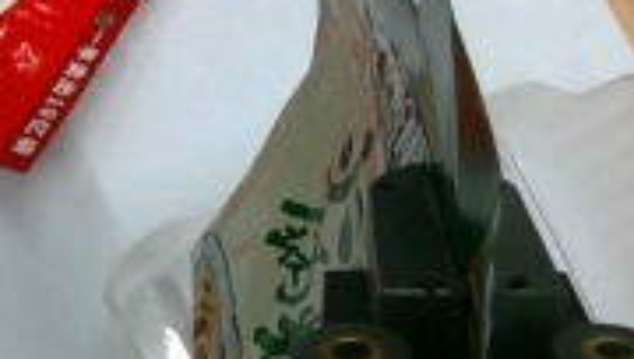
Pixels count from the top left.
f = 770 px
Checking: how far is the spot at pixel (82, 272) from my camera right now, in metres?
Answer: 0.297 metres
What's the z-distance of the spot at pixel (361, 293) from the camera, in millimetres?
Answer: 89 millimetres
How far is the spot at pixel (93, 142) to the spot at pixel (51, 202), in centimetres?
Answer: 3.0 centimetres
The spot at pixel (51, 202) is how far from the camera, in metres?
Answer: 0.301 metres
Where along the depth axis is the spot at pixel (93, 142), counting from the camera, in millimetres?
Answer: 314 millimetres
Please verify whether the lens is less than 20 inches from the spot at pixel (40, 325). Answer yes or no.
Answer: yes
